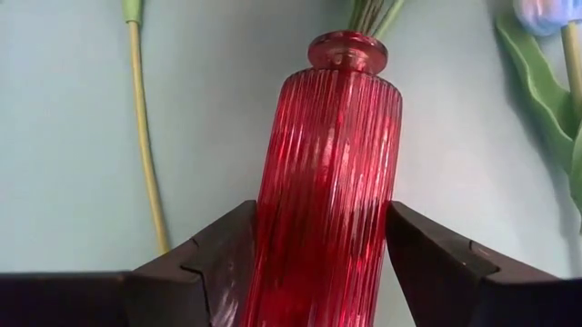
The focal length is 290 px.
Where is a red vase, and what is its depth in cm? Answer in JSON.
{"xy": [329, 173], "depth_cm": 9.3}
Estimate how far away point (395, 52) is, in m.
0.15
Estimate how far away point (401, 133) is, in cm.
14.1
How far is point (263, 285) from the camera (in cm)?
9.2
